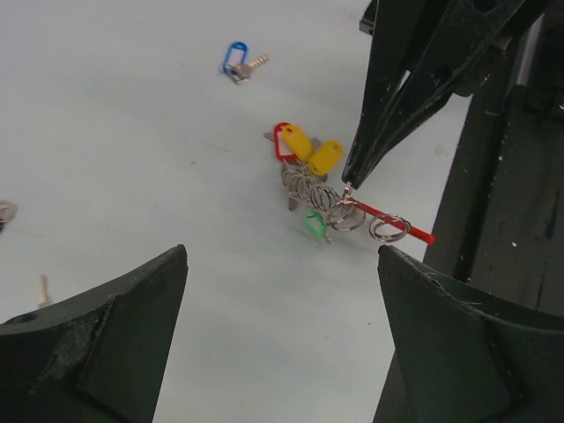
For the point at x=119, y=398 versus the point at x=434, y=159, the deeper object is the point at x=434, y=159.
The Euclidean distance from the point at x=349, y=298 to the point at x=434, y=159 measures 6.6 inches.
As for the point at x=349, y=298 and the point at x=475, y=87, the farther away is the point at x=349, y=298.
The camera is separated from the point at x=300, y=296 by 12.2 inches.
